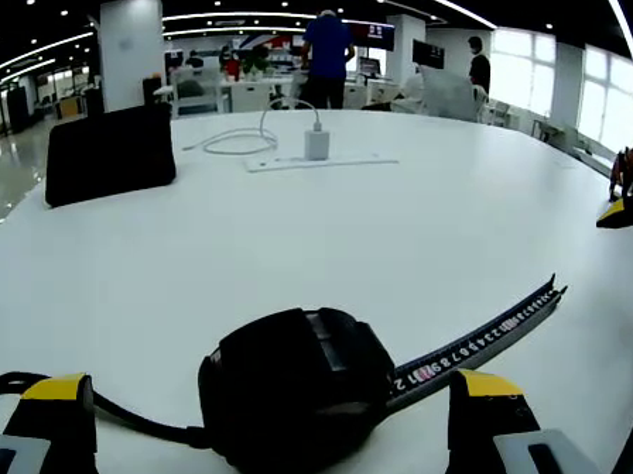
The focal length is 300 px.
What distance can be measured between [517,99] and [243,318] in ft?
21.132

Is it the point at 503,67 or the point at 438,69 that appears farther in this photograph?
the point at 503,67

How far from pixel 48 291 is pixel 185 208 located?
201mm

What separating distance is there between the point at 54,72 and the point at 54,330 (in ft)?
22.100

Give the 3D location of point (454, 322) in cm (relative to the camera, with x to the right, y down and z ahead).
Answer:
(11.4, 6.9, 22.2)

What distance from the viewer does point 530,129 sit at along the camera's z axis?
422.3 centimetres

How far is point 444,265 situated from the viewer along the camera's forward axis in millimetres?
287

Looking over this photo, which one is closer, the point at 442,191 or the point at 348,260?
the point at 348,260

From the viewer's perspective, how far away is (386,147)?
65.5cm

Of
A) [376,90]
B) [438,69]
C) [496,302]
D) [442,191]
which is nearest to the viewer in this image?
[496,302]

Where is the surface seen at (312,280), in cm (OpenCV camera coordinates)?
(-0.3, 3.7, 26.0)

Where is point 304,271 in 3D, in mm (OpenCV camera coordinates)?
(-11, 31, 267)

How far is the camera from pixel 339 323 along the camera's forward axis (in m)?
0.113

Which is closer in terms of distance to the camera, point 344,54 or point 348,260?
point 348,260

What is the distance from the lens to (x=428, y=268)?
28.1 centimetres

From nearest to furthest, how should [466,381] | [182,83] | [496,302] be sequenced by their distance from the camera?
[466,381] → [496,302] → [182,83]

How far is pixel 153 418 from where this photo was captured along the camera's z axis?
0.136 metres

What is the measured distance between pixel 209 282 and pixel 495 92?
6748 millimetres

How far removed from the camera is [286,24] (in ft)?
16.562

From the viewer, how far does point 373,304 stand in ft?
0.779

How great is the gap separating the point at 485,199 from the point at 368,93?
3.479m

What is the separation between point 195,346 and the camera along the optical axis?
18.8cm

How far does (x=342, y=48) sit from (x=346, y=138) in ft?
8.687
